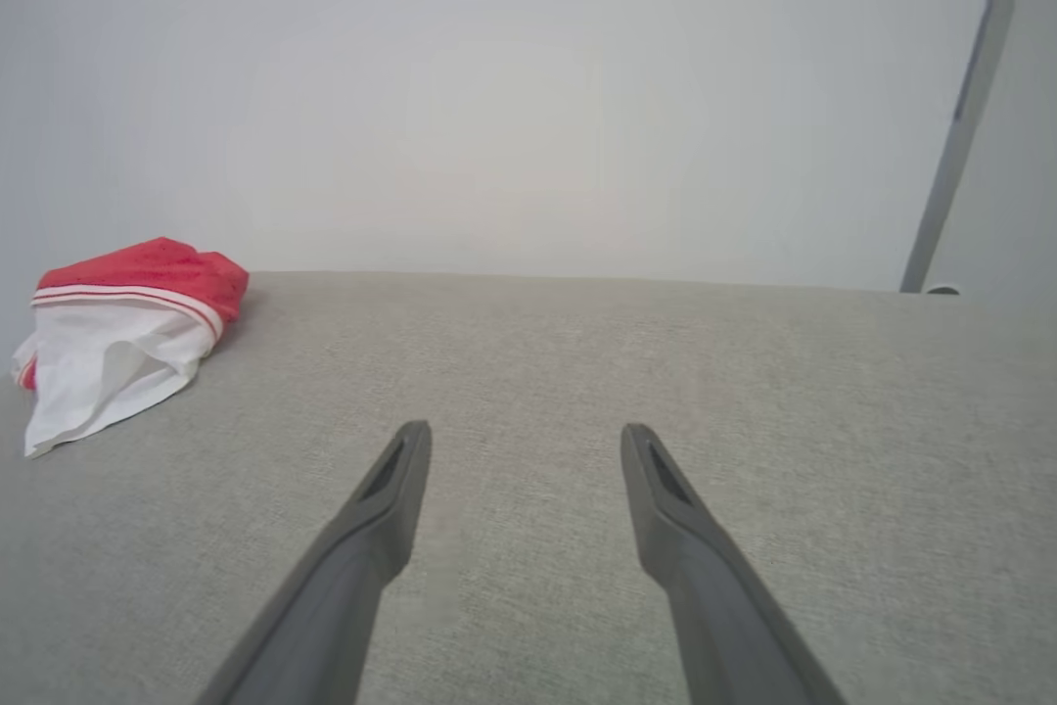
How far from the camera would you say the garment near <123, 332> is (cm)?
roughly 36 centimetres
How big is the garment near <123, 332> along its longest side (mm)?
roughly 207 millimetres
